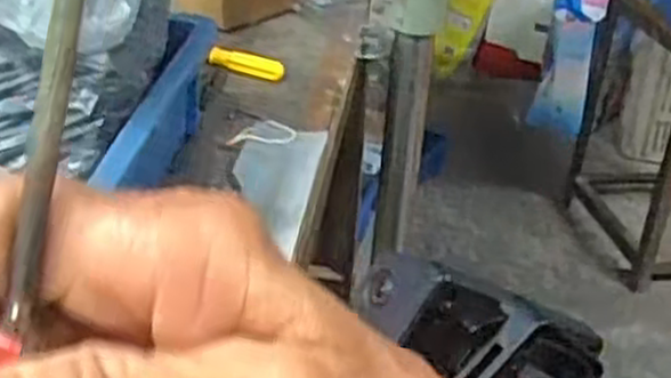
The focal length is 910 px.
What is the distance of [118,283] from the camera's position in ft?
0.49

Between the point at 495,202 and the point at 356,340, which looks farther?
the point at 495,202

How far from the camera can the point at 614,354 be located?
1.53 metres

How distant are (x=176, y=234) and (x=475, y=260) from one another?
5.355ft

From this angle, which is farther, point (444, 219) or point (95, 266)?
point (444, 219)

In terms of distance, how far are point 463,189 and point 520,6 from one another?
2.210 feet

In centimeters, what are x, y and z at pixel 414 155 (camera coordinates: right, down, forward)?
(8.2, -3.4, 95.3)

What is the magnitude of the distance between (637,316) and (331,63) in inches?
41.00

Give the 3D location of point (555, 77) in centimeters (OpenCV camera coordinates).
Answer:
(49.4, -25.3, 209.7)

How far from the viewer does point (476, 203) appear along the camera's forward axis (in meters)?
1.85

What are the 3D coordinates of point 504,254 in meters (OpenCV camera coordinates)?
(0.321, 0.124, 1.761)

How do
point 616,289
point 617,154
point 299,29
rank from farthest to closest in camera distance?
point 617,154
point 616,289
point 299,29

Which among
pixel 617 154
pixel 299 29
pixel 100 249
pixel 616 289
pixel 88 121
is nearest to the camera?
pixel 100 249

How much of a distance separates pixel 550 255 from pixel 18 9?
1451mm

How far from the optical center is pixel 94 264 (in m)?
0.15

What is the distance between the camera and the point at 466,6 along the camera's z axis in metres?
2.43

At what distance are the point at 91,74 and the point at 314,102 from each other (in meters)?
0.25

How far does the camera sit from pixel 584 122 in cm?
216.8

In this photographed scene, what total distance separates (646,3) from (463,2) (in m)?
0.88

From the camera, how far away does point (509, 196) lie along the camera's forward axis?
1.89 m

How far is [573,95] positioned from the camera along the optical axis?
2.11m

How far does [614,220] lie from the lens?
5.993 feet

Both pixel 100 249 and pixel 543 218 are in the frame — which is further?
pixel 543 218
